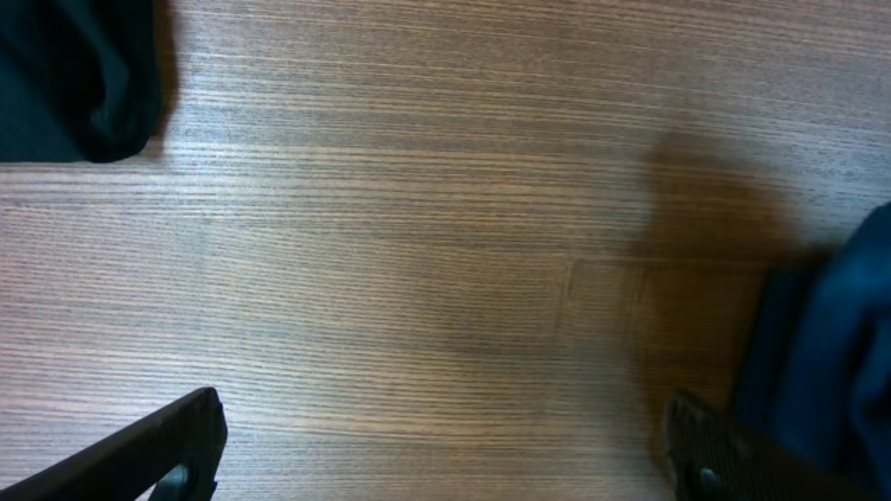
Would the gripper have to move left or right to meet the dark cloth seen at <78, 64>?
Options: left | right
left
How much more forward travel do the fingers need to be level with the dark cloth seen at <78, 64>?
Options: 14.5 centimetres | 9.6 centimetres
9.6 centimetres
